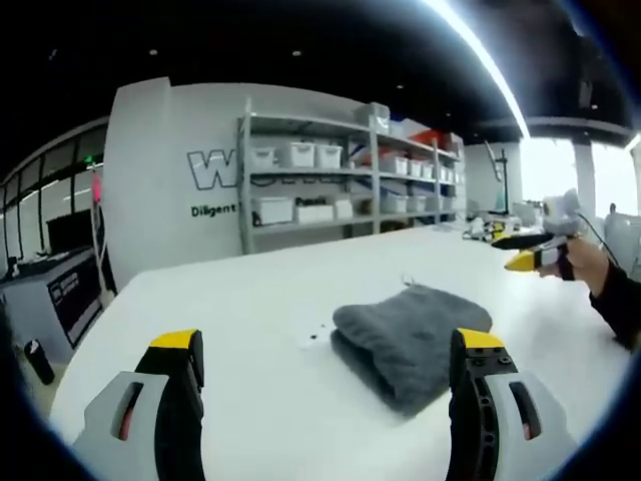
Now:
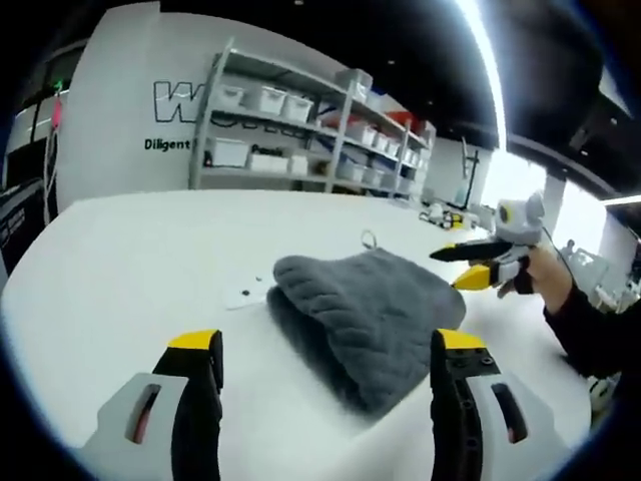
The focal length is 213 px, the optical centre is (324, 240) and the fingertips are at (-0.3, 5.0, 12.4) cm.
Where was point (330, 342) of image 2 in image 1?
[375, 362]
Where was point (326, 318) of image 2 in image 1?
[371, 345]
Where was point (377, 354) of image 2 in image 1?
[408, 366]
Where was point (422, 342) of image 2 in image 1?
[446, 355]
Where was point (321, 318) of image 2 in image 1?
[368, 346]
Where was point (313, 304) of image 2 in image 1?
[361, 338]
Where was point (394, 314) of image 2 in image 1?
[424, 336]
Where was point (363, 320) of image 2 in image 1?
[398, 343]
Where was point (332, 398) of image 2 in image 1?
[379, 402]
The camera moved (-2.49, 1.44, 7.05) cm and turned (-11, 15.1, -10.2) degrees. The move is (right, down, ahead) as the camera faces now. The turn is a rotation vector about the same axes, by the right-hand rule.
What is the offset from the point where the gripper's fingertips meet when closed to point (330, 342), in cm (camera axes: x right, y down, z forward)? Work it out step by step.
In image 1: (375, 362)
Lens distortion: too large to triangulate
Depth by eye ≈ 14.4 cm
Right of the camera ≈ 0.4 cm
Down from the camera ≈ 7.5 cm
From the fingertips = (right, down, depth) − fingertips = (0.4, 7.5, 14.4) − (-0.3, 5.0, 12.4) = (0.7, 2.5, 2.0) cm
Would closing now pinch that exact spot? no
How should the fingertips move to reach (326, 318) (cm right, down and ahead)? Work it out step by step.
In image 1: (371, 345)
Lens distortion: too large to triangulate
Depth by eye ≈ 15.3 cm
Right of the camera ≈ 0.1 cm
Down from the camera ≈ 5.9 cm
From the fingertips = (right, down, depth) − fingertips = (0.1, 5.9, 15.3) − (-0.3, 5.0, 12.4) = (0.4, 0.9, 2.9) cm
Would closing now pinch that exact spot? no
